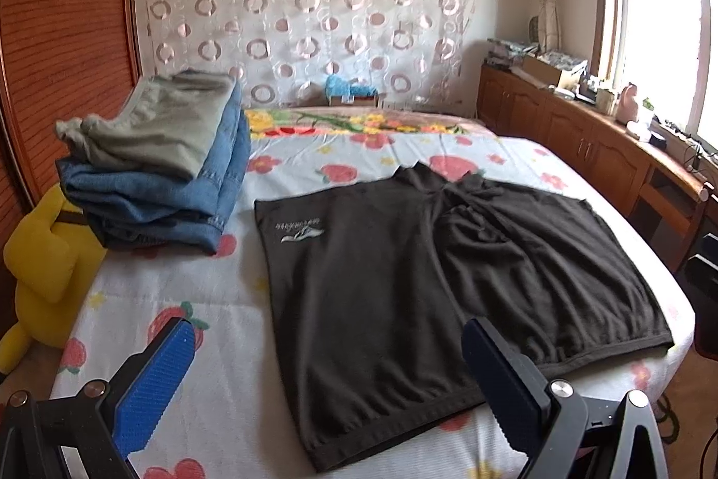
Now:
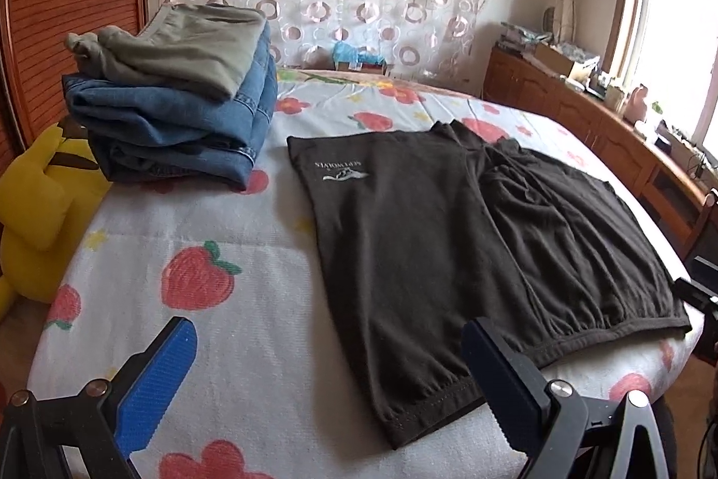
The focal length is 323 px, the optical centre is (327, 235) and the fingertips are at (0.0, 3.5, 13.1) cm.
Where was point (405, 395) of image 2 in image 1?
[330, 430]
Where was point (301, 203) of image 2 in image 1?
[261, 265]
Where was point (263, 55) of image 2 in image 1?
[231, 123]
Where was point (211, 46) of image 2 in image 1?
[176, 129]
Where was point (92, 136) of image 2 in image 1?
[86, 212]
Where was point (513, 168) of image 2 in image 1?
[470, 207]
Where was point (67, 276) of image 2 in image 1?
[74, 330]
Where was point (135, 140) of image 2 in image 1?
[120, 218]
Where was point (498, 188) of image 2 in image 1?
[450, 231]
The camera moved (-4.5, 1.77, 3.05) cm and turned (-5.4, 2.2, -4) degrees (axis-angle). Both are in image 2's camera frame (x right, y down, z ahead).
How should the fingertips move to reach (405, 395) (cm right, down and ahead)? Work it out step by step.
Same point in image 1: (330, 430)
Lens distortion: too large to triangulate
Depth ≈ 12.6 cm
Right of the camera ≈ 3.4 cm
Down from the camera ≈ 7.0 cm
Offset = (right, down, depth) − fingertips = (3.4, 7.0, 12.6) − (0.0, 3.5, 13.1) = (3.4, 3.5, -0.5) cm
Between the fingers? no
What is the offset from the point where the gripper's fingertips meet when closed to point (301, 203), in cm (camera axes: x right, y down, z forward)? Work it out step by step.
Same point in image 1: (261, 265)
Lens distortion: small
Without the rotation = (261, 265) rotated by (5.4, -2.2, 4) degrees = (247, 229)
Shift in x = 247 − 301 = -54 px
Pixels from centre = 247 − 327 = -80 px
Depth = (focal length × move right − pixels from centre × move ahead) ÷ shift = (323 × (-4.5) − (-80) × 3.05) ÷ (-54) = (-1453.5 − (-244)) ÷ (-54) = -1209.5 ÷ (-54) = 22.4 cm
Right of the camera = (x − centre x) × depth ÷ focal length = (301 − 327) × 22.4 ÷ 323 = -1.8 cm
Down from the camera = (y − centre y) × depth ÷ focal length = (203 − 235) × 22.4 ÷ 323 = -2.2 cm
Offset = (right, down, depth) − fingertips = (-1.8, -2.2, 22.4) − (0.0, 3.5, 13.1) = (-1.8, -5.7, 9.3) cm
Between the fingers? no
